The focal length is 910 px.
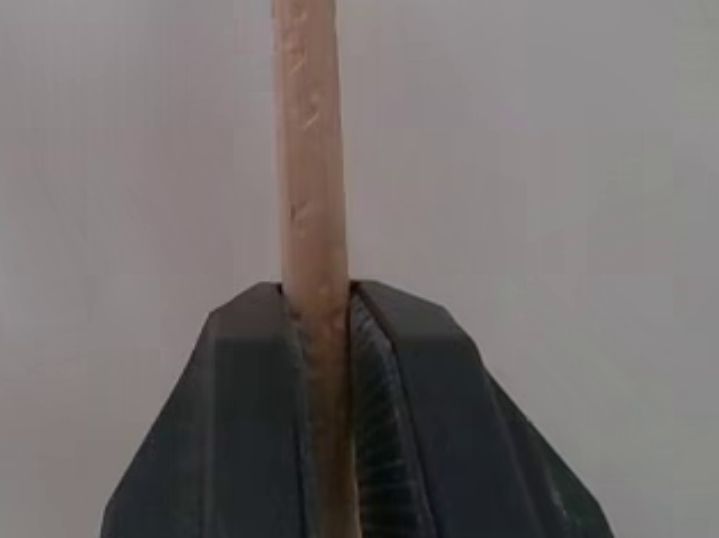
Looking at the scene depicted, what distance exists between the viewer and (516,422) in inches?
2.93

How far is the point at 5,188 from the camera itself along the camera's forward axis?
0.134 metres

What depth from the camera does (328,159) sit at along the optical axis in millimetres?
96

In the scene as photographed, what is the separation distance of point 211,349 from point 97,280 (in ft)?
0.190

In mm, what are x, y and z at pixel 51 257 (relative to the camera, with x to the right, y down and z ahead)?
(-46, -2, 129)

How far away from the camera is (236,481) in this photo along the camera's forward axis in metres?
0.065

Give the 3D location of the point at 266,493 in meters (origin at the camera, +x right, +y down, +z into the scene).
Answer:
(-0.007, 0.016, 0.064)

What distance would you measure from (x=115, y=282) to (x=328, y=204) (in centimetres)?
4.7

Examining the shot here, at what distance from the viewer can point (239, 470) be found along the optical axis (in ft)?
0.215

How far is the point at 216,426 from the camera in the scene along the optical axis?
69 millimetres

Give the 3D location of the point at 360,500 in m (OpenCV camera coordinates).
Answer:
(0.000, 0.021, 0.083)

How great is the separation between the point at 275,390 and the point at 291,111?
1.39 inches

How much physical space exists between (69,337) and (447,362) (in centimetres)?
6.6

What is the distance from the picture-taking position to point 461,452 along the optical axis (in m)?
0.070

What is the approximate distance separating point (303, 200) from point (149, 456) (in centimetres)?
3.5

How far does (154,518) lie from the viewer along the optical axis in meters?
0.064

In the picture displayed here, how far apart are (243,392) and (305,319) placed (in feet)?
0.069

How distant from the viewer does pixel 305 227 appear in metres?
0.094
